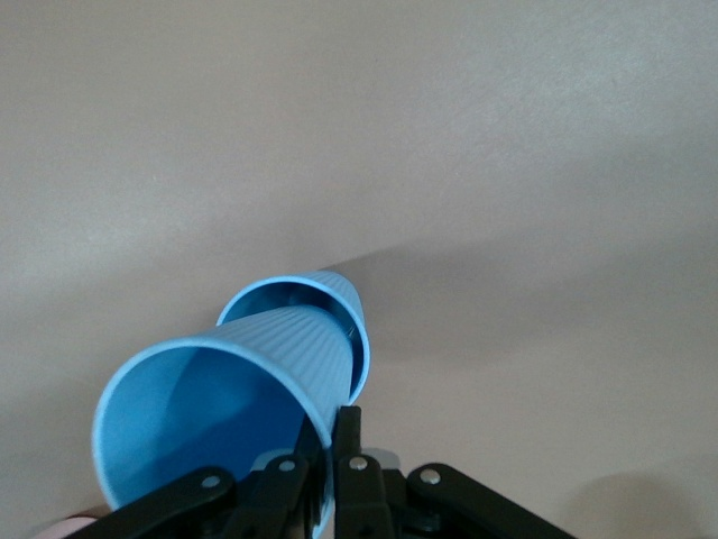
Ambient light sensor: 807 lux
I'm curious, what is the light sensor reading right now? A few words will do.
It reads 807 lux.
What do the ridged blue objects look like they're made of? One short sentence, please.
They look like they're made of plastic.
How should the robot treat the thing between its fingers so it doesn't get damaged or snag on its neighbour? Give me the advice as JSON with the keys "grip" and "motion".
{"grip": "gentle, so the thin wall isn't crushed", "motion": "slow and steady, so it doesn't catch on the one behind it"}
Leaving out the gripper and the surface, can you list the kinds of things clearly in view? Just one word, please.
Cups
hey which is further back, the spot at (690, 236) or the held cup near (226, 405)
the spot at (690, 236)
